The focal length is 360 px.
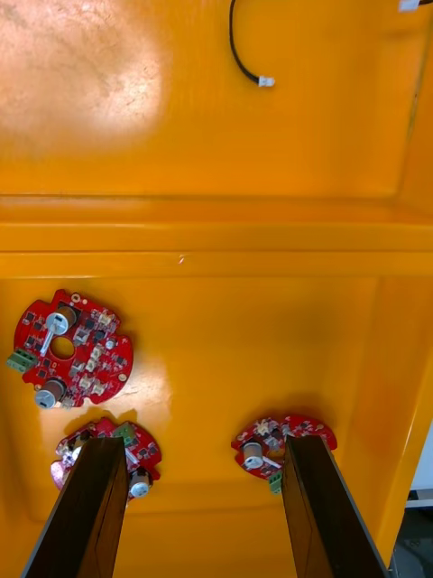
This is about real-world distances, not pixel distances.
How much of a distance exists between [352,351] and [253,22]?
24.9 centimetres

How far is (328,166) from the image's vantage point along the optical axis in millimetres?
240

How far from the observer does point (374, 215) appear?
0.208 m

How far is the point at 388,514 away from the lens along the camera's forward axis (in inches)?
10.89

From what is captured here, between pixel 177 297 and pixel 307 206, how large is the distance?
112 mm

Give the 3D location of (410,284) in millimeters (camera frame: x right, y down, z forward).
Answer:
(140, 3, 243)

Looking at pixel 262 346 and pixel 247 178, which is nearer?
pixel 247 178

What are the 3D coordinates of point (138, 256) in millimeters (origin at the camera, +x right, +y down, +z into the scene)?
(-36, -13, 186)

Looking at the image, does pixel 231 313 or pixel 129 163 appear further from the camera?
pixel 231 313

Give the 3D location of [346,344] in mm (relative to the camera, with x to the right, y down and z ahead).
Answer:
(115, 53, 294)

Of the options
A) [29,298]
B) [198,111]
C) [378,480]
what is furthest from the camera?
[378,480]

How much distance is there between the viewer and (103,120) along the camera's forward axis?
0.720 feet

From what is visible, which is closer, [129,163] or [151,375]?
[129,163]

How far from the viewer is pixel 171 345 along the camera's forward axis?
28.0cm

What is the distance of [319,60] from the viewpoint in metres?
0.217

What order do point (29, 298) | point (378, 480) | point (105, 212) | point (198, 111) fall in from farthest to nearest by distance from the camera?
point (378, 480), point (29, 298), point (198, 111), point (105, 212)

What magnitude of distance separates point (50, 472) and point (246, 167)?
0.296 metres

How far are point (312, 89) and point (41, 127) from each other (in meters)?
0.172

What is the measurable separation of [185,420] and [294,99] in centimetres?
26.1

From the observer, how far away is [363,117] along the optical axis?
0.757 feet

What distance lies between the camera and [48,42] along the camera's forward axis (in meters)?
0.202

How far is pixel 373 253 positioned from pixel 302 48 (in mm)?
132

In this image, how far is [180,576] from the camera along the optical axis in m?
0.321
